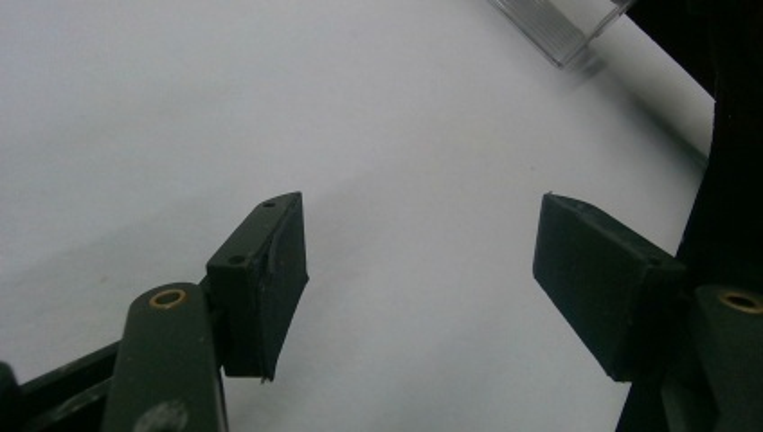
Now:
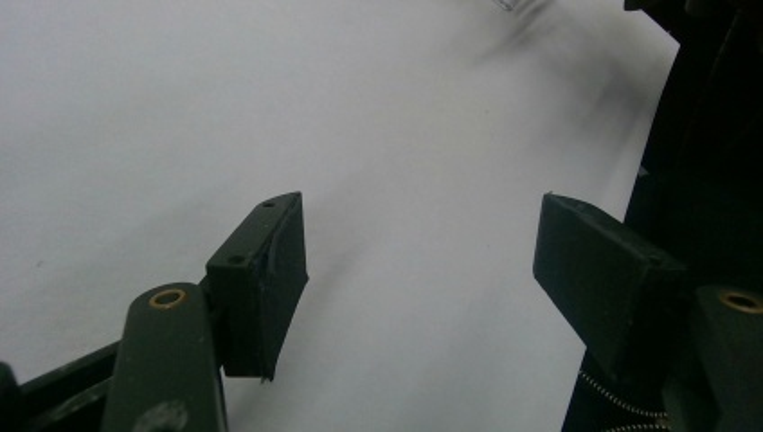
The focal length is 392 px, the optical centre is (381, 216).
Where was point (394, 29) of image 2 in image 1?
[450, 79]
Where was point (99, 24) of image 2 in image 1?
[183, 55]
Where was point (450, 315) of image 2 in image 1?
[482, 375]
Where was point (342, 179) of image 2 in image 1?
[389, 223]
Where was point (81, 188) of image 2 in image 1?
[149, 209]
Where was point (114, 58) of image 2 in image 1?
[192, 87]
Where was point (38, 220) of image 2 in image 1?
[108, 237]
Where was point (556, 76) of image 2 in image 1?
[603, 138]
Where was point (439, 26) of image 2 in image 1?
[493, 79]
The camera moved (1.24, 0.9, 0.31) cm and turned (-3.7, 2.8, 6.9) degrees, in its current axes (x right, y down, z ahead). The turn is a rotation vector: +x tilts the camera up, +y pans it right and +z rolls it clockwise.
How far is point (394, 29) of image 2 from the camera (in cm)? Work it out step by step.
Same point in image 1: (450, 79)
Lens distortion: small
Corrected for the turn = (450, 79) rotated by (3.7, -2.8, -6.9) degrees = (413, 45)
Shift in x = 413 − 394 = 19 px
Pixels from centre = 413 − 381 = 32 px
Depth = (focal length × move right − pixels from centre × move ahead) / shift = (392 × 1.24 − 32 × 0.31) / 19 = (486.08 − 9.92) / 19 = 476.16 / 19 = 25.1 cm
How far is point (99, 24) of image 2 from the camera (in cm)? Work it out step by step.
Same point in image 1: (183, 55)
Lens distortion: small
Corrected for the turn = (183, 55) rotated by (3.7, -2.8, -6.9) degrees = (132, 47)
Shift in x = 132 − 99 = 33 px
Pixels from centre = 132 − 381 = -249 px
Depth = (focal length × move right − pixels from centre × move ahead) / shift = (392 × 1.24 − (-249) × 0.31) / 33 = (486.08 − (-77.19)) / 33 = 563.27 / 33 = 17.1 cm
